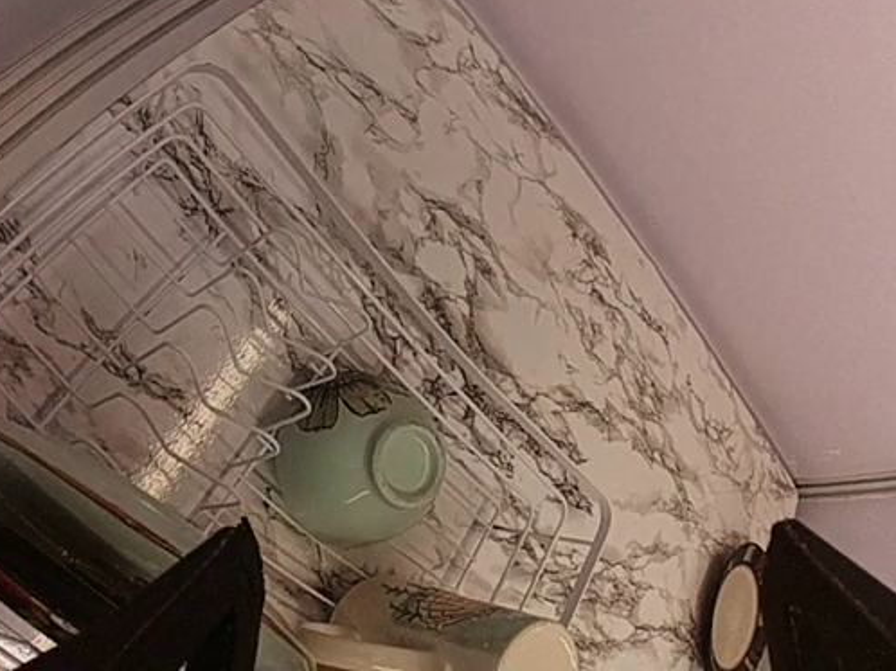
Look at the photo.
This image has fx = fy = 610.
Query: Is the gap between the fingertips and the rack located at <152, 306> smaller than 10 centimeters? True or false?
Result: False
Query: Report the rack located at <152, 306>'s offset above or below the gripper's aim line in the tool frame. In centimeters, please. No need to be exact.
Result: Down by 8 centimeters
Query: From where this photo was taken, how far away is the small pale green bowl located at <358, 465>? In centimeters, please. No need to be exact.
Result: Approximately 33 centimeters
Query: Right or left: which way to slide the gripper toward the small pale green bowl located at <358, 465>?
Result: Left
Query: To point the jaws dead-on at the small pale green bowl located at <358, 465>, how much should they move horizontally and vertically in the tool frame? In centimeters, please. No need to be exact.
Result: Left by 8 centimeters; down by 16 centimeters
